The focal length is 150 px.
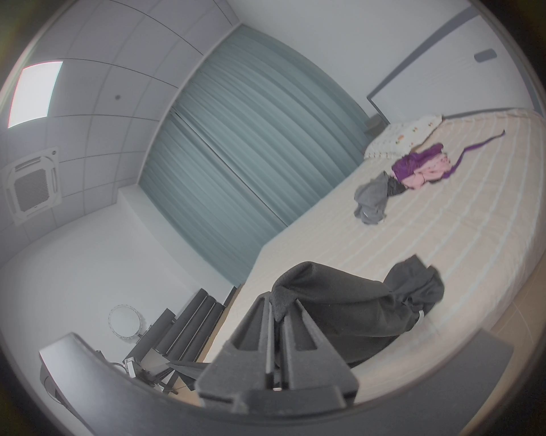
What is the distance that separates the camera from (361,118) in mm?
1363

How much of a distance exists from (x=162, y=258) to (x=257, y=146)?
240.8 cm

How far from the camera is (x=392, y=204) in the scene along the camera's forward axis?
0.538m

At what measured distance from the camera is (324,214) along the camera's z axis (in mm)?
1091

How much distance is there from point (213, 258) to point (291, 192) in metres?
1.820

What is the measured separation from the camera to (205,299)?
213.8 centimetres

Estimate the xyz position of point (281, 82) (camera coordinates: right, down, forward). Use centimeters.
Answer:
(11.3, -161.8, 136.6)

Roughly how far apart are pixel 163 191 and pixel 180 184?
0.472 meters

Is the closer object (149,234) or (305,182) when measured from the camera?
(305,182)

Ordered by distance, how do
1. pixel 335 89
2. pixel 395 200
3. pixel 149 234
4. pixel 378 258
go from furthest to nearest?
pixel 149 234 → pixel 335 89 → pixel 395 200 → pixel 378 258

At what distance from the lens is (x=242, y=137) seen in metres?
1.693

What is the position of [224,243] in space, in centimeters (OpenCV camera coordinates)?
(-79.0, 42.3, 233.9)

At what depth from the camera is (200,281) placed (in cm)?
228.1

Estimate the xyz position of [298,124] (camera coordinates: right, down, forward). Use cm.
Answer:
(30.0, -109.3, 153.1)

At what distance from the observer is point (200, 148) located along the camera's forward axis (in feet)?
6.003

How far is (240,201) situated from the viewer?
2008 mm

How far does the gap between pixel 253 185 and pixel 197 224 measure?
1.206 metres

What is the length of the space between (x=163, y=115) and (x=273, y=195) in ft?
7.184

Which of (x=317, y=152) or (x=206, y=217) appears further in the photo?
(x=206, y=217)

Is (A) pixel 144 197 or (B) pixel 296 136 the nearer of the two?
(B) pixel 296 136

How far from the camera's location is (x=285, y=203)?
189.9 cm

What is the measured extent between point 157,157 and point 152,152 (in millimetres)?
172

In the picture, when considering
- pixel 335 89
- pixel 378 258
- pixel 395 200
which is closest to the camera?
pixel 378 258
